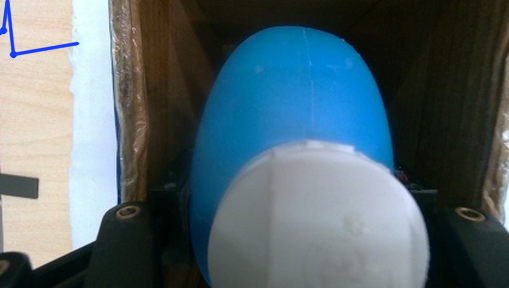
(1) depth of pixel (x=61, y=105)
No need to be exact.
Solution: 25 centimetres.
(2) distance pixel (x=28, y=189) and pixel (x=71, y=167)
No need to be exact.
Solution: 6 centimetres.
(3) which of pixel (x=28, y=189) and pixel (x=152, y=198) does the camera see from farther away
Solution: Pixel (x=28, y=189).
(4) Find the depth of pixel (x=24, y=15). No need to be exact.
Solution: 24 centimetres.
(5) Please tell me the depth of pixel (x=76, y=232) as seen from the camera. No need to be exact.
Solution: 25 centimetres.
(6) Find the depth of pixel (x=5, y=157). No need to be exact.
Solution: 26 centimetres.
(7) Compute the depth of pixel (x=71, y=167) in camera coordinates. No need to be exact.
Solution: 24 centimetres.
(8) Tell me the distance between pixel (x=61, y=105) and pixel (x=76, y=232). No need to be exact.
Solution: 12 centimetres.
